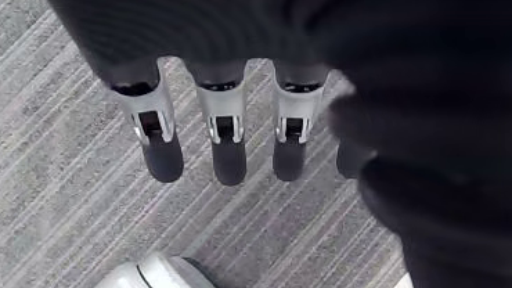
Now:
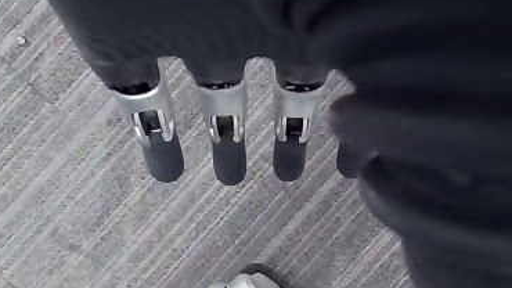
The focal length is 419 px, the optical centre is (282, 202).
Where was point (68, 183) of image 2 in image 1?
out of view
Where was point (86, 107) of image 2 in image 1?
[0, 94]
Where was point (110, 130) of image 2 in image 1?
[26, 119]
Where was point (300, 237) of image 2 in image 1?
[228, 229]
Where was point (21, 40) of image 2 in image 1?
out of view
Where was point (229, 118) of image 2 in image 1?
on the gripper
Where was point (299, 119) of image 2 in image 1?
on the gripper
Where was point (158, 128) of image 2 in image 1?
on the gripper
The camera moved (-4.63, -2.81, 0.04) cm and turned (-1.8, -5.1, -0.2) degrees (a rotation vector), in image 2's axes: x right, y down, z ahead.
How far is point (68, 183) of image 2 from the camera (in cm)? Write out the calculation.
In image 1: out of view, so can't triangulate
Depth by eye ≈ 54.6 cm
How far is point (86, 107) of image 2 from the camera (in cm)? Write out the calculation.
In image 1: (0, 94)
Lens distortion: small
With the camera's turn undone = (0, 94) rotated by (1.8, 5.1, 0.2) degrees = (50, 85)
Parallax in x = 50 − 86 = -36 px
Pixels from centre = 50 − 282 = -232 px
Depth = (focal length × move right − pixels from centre × move ahead) / parallax = (419 × (-4.63) − (-232) × 0.04) / (-36) = (-1939.97 − (-9.28)) / (-36) = -1930.69 / (-36) = 53.6 cm
